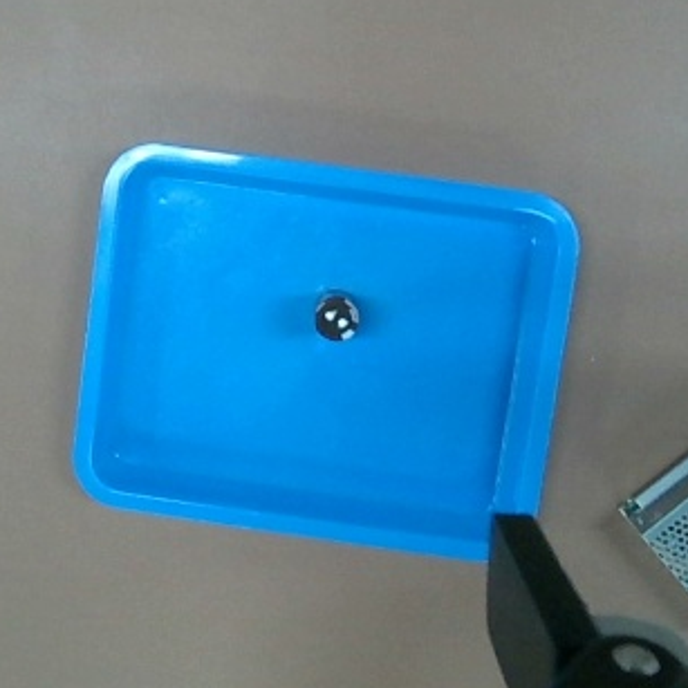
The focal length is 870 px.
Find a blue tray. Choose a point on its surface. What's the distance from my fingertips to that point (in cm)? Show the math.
Where the fingertips would meet: at (232, 562), depth ≈ 16.4 cm
Blue tray: at (402, 431), depth ≈ 64.1 cm
Forward = object depth - fingertip depth = 64.1 - 16.4 = 47.7 cm
Right of the fingertips ≈ 9.5 cm
Down from the fingertips ≈ 8.3 cm
Total distance = sqrt(forward^2 + right^2 + down^2) = sqrt(47.7^2 + 9.5^2 + 8.3^2) = 49.3 cm
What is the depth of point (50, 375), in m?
0.649
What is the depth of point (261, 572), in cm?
65.3
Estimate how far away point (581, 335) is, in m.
0.633
